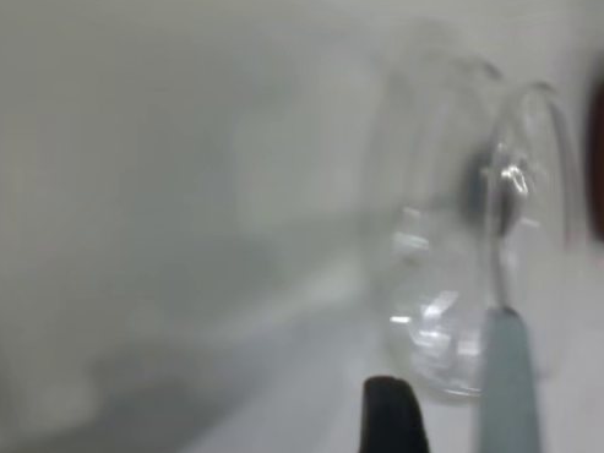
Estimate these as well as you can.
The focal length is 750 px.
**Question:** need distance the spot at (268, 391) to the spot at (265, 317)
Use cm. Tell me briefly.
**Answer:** The 3D distance between the spot at (268, 391) and the spot at (265, 317) comes to 1.5 centimetres.

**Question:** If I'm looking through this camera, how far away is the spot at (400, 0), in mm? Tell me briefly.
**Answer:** Seen from the camera, the spot at (400, 0) lies at a depth of 185 millimetres.

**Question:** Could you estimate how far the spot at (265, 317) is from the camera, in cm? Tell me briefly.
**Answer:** In camera coordinates, the spot at (265, 317) has a depth of 14.5 centimetres.

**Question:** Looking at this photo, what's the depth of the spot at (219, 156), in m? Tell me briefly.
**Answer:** The range from the camera to the spot at (219, 156) is 0.132 metres.

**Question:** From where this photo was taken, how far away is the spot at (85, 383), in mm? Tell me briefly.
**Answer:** In this image, the depth of the spot at (85, 383) is roughly 109 millimetres.

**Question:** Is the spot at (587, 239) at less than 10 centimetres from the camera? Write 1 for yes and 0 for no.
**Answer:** 0

